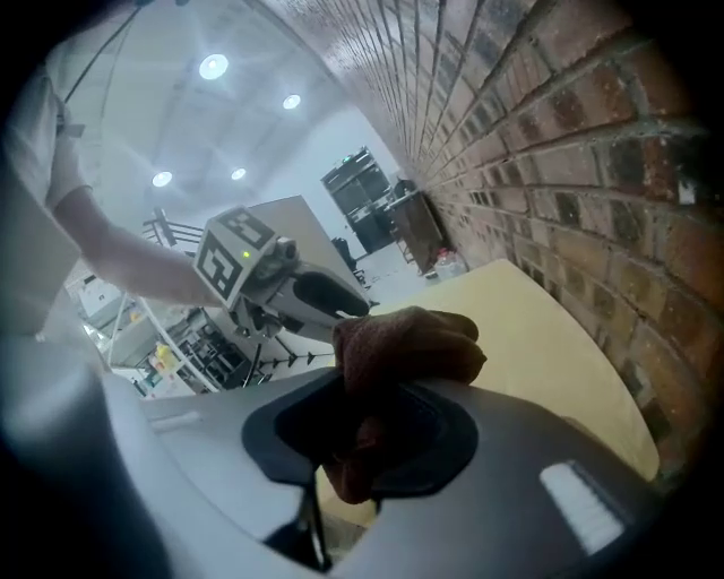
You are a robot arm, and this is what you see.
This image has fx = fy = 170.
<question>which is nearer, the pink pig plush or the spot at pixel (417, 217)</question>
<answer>can't see any pink pig plush</answer>
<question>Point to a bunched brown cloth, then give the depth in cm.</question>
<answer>(408, 345), 8cm</answer>
